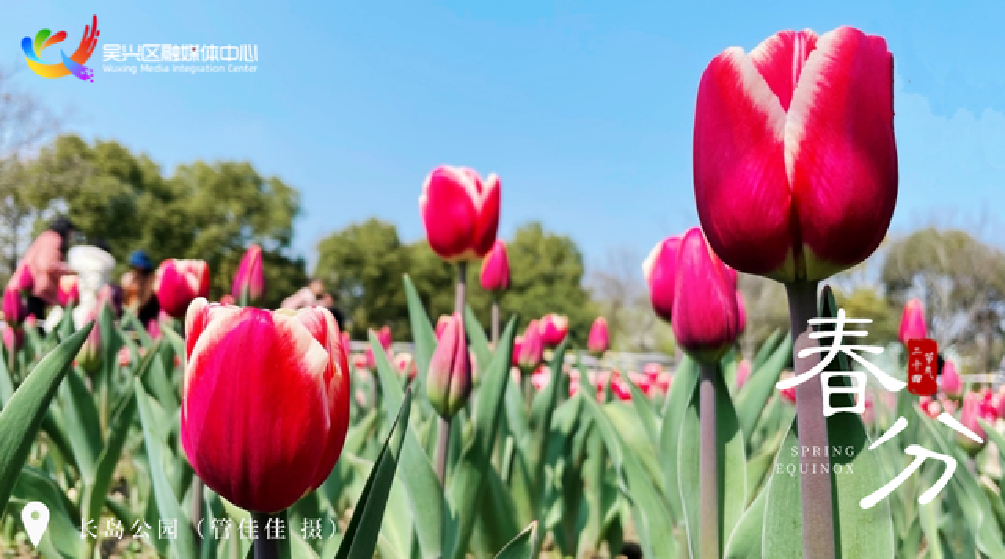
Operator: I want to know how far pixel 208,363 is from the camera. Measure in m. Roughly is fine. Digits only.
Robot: 0.26
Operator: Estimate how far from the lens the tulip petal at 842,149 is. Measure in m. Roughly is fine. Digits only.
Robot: 0.26
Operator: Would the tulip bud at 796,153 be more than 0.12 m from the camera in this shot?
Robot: yes
